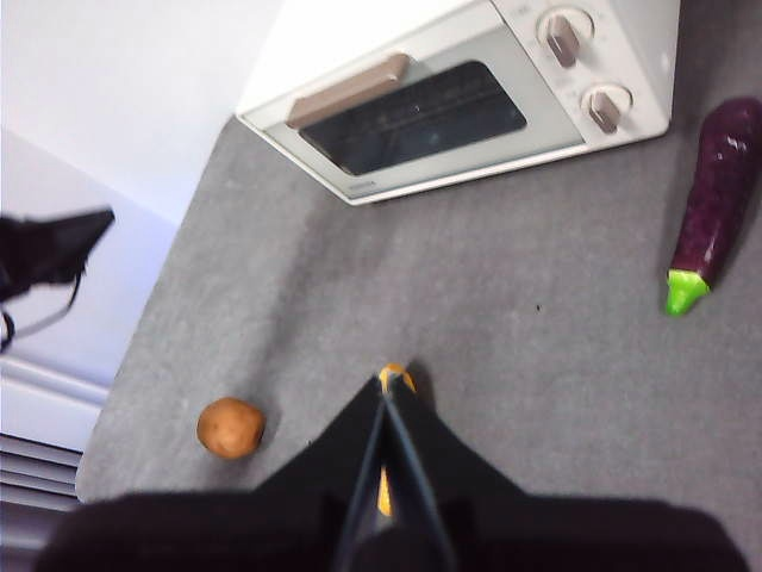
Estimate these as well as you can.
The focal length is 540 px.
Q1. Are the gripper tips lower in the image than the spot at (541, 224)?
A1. Yes

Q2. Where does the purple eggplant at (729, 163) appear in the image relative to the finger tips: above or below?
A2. Above

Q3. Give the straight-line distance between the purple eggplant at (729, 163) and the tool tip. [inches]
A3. About 13.7in

